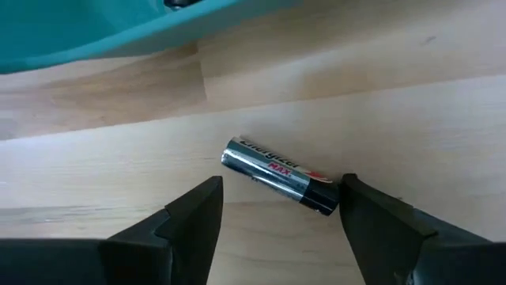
Question: Distance of the silver-and-black battery from the gripper fingertips? (in inches)
Answer: I estimate 0.6 inches.

